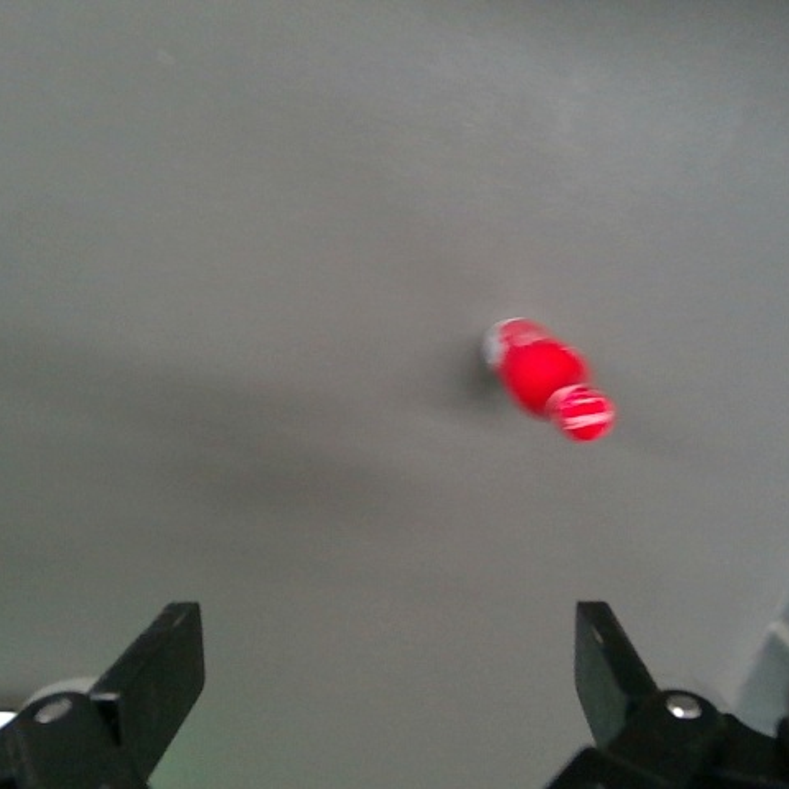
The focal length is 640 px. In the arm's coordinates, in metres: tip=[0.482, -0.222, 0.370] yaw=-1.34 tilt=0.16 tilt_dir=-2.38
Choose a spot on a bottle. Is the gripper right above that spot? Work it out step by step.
Bottle: at (546, 375)
Spot straight below the gripper: (373, 343)
Error right in the picture ~ 0.106 m
Error up in the picture ~ -0.001 m
Picture right, in the arm's axes = (cos(yaw), sin(yaw)) = (cos(-1.34), sin(-1.34)) = (0.229, -0.973)
Picture up, in the arm's axes = (-sin(yaw), cos(yaw)) = (0.973, 0.229)
Move = error right * picture right + error up * picture up = 0.106 * (0.229, -0.973) + (-0.001) * (0.973, 0.229) = (0.023, -0.103) m
Goal = tip + move = (0.482, -0.222) + (0.023, -0.103) = (0.505, -0.325) m
Length of the move = sqrt(0.023**2 + (-0.103)**2) = 0.106 m
Lined up (within 0.02 m)? 0.106 >= 0.02, so no
